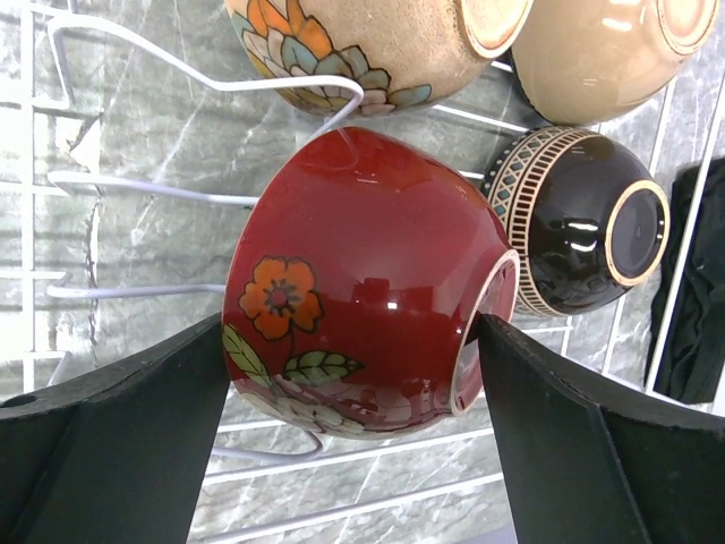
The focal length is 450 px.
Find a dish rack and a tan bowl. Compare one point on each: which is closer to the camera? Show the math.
Dish rack: at (24, 101), depth ≈ 16.7 cm
Tan bowl: at (411, 51), depth ≈ 12.7 cm
Compare the depths: 12.7 < 16.7
Closer to the camera: tan bowl
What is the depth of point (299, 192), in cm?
12.6
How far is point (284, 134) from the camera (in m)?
0.213
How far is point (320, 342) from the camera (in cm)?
11.8
